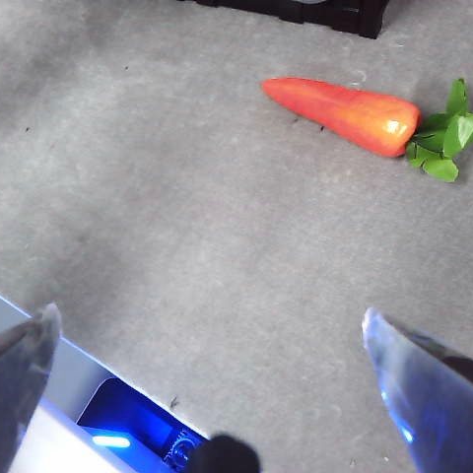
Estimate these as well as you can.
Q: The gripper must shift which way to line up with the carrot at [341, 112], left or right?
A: right
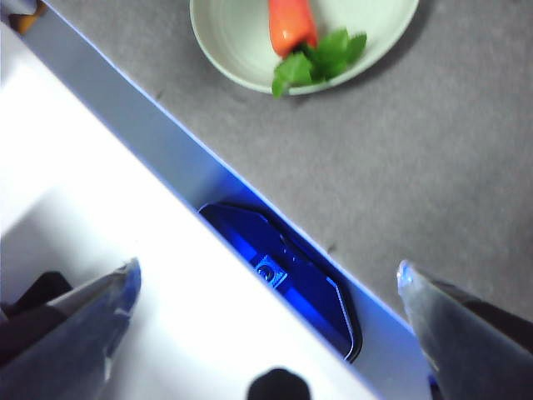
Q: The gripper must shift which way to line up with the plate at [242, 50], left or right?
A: left
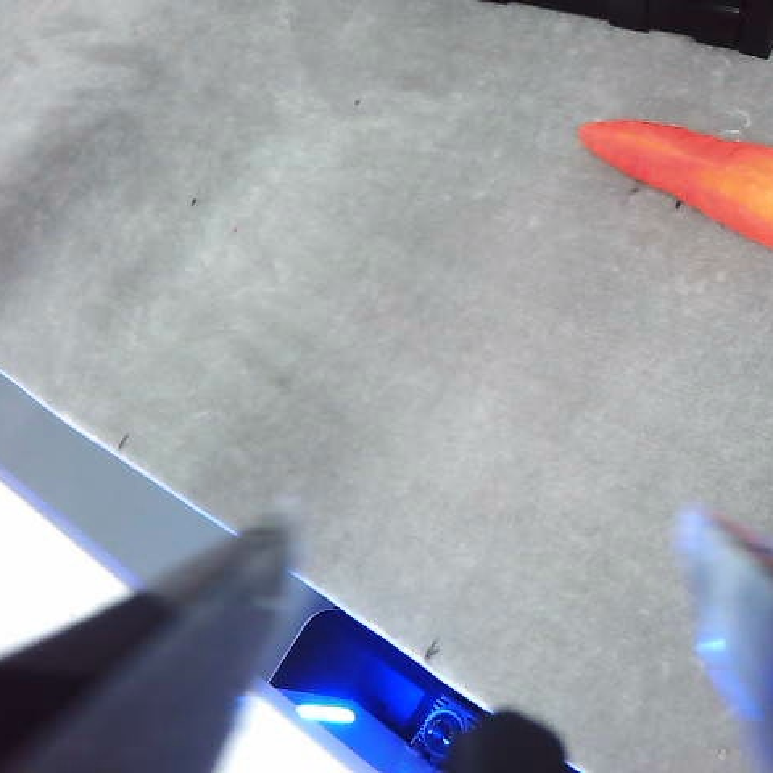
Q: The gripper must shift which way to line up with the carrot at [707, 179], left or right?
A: right
